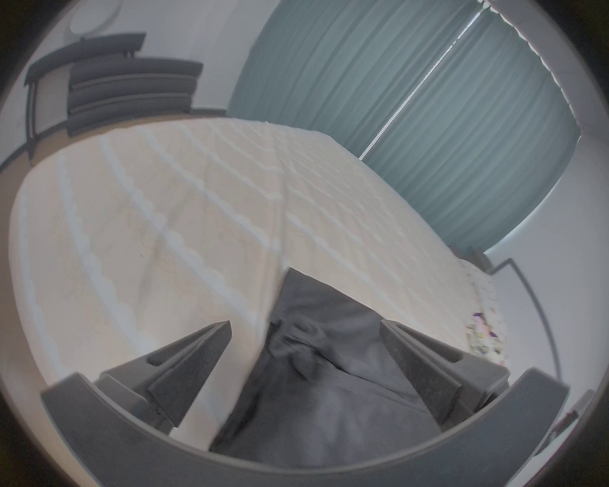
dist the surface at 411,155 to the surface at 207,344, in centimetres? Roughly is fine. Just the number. 168
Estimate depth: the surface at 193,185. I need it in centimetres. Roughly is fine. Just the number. 19
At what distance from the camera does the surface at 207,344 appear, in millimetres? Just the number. 66
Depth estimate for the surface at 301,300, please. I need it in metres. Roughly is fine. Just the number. 0.16
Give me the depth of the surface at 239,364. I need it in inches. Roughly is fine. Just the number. 4
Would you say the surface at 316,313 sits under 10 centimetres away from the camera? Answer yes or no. no
